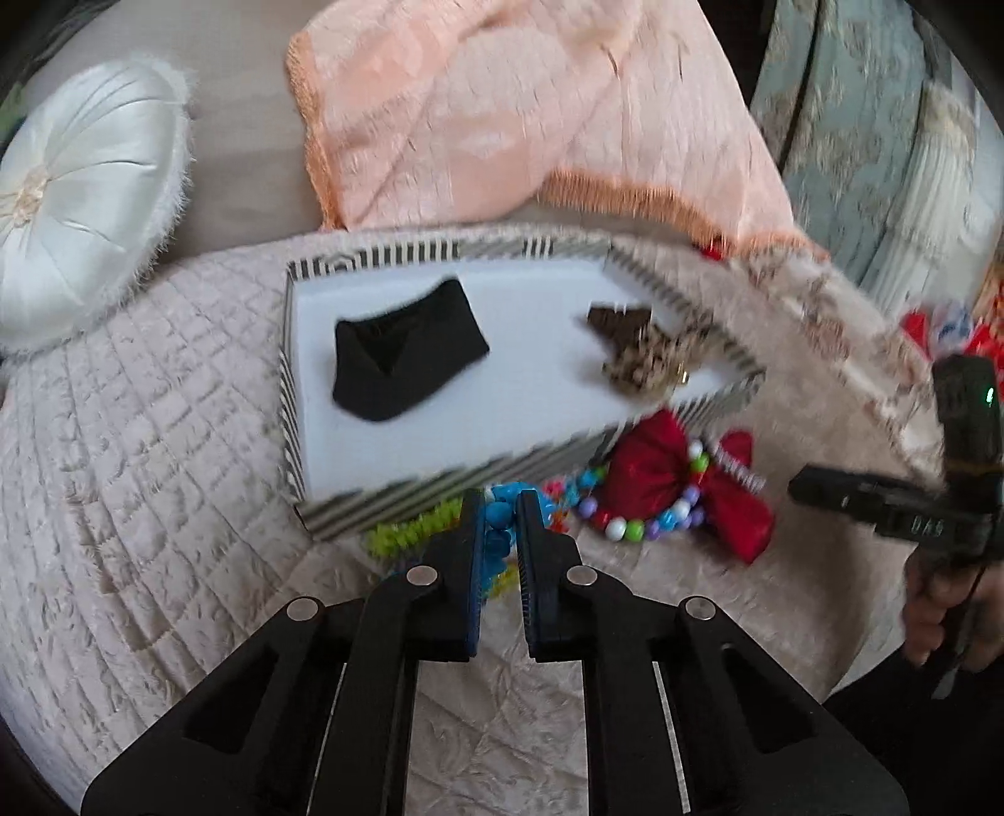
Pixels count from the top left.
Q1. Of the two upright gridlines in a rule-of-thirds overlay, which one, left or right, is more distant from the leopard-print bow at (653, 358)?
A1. left

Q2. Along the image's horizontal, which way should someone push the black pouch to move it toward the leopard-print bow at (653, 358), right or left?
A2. right

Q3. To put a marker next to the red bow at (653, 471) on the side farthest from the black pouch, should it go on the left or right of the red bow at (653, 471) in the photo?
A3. right

